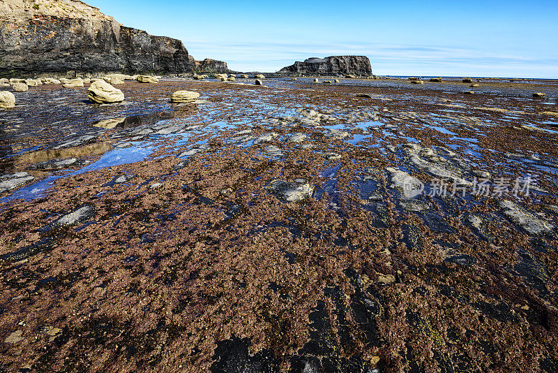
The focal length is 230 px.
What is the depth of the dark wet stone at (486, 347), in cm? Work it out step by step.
Edge pixels: (481, 340), (493, 353)
Physical size ≈ 11.7 cm
Apparent size = √((493 − 481)² + (353 − 340)²) = 18 px
Distance = focal length × physical size ÷ apparent size = 230 × 11.7 ÷ 18 = 149.5 cm
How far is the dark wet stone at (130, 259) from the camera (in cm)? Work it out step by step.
Edge pixels: (121, 260), (138, 257)
Physical size ≈ 16.0 cm
Apparent size = √((138 − 121)² + (260 − 257)²) = 17 px
Distance = focal length × physical size ÷ apparent size = 230 × 16.0 ÷ 17 = 216.5 cm
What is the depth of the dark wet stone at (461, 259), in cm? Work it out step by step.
Edge pixels: (446, 257), (473, 264)
Physical size ≈ 27.3 cm
Apparent size = √((473 − 446)² + (264 − 257)²) = 28 px
Distance = focal length × physical size ÷ apparent size = 230 × 27.3 ÷ 28 = 224.2 cm
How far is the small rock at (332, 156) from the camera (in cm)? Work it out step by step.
Edge pixels: (325, 156), (341, 156)
Physical size ≈ 35.5 cm
Apparent size = 341 − 325 = 16 px
Distance = focal length × physical size ÷ apparent size = 230 × 35.5 ÷ 16 = 510.3 cm
